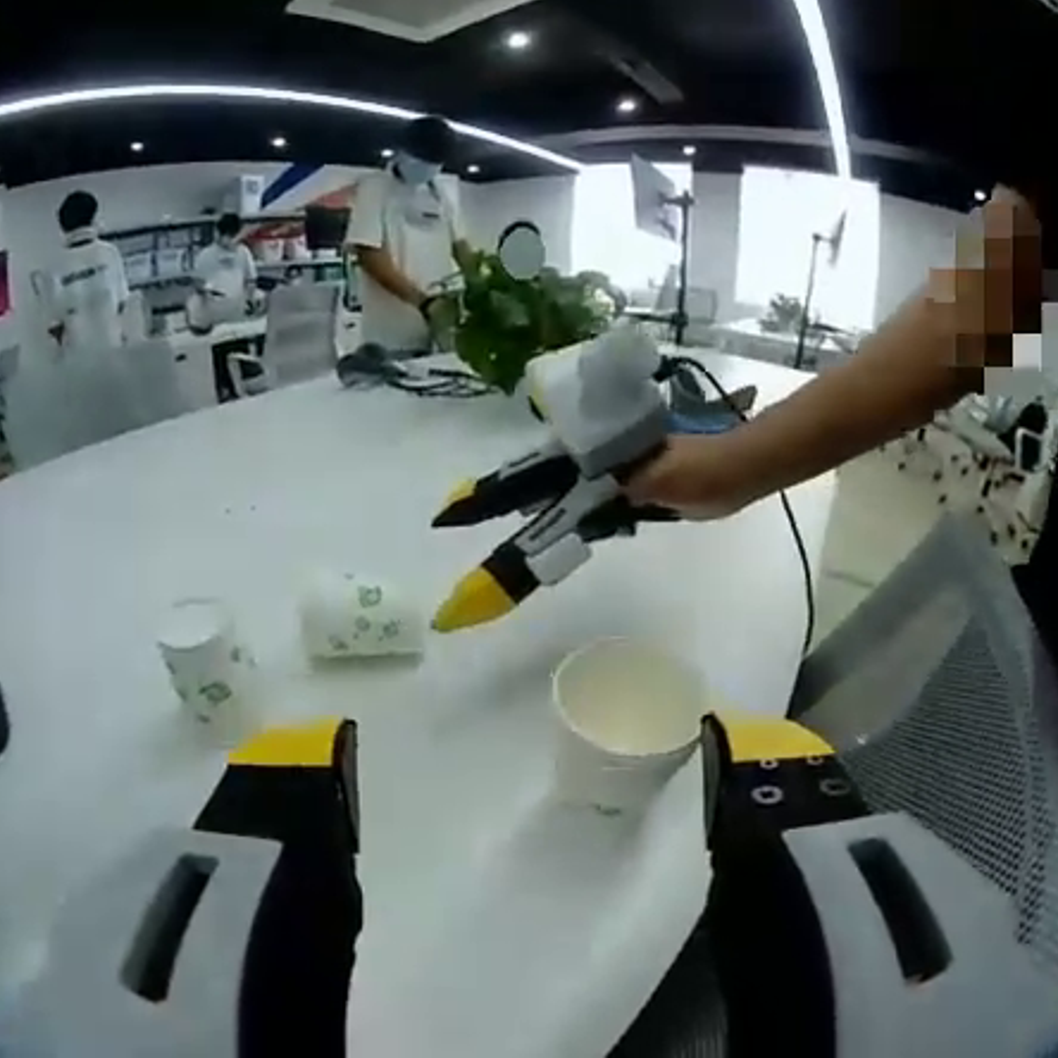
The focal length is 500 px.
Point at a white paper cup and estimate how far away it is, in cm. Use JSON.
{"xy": [627, 701], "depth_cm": 23.6}
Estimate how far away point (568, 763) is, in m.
0.198
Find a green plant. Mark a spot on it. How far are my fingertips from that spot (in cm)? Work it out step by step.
Where the fingertips would meet: at (515, 678), depth ≈ 12.4 cm
Green plant: at (501, 320), depth ≈ 81.9 cm
Forward = object depth − fingertip depth = 81.9 − 12.4 = 69.5 cm
Right of the fingertips ≈ -3.8 cm
Down from the fingertips ≈ -32.5 cm
Total distance = √(forward² + right² + down²) = √(69.5² + (-3.8)² + (-32.5)²) = 76.8 cm
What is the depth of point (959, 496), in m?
2.571
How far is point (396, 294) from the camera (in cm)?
156.6
